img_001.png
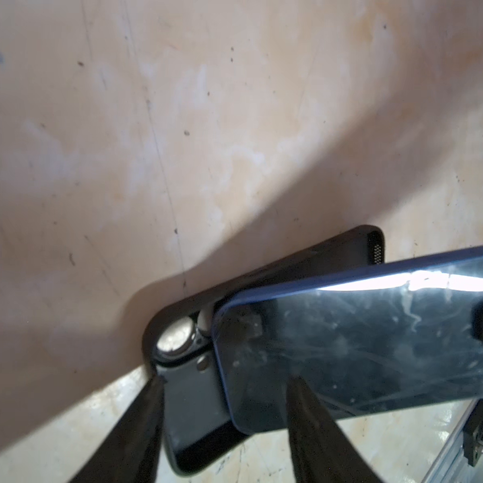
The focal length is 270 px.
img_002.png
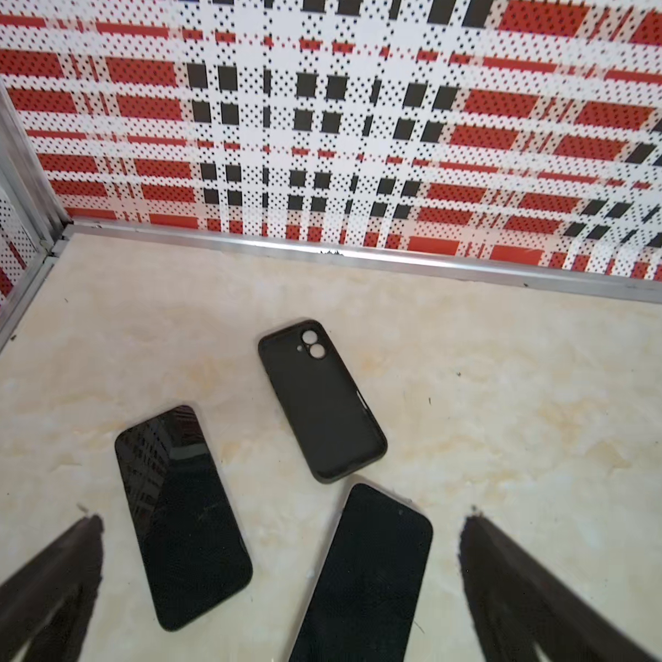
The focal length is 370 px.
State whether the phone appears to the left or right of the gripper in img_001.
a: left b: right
b

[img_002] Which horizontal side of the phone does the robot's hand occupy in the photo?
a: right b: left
a

